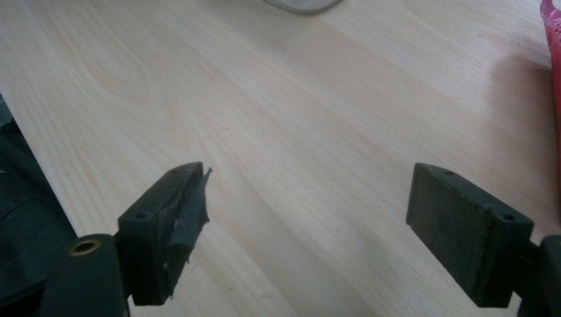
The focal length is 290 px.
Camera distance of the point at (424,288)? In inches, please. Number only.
4.5
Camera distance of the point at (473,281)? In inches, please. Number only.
2.7
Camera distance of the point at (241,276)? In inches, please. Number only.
4.7
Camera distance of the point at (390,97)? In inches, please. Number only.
6.4
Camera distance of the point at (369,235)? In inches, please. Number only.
4.9
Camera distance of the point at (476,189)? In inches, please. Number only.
3.0
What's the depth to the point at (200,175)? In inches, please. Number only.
3.6
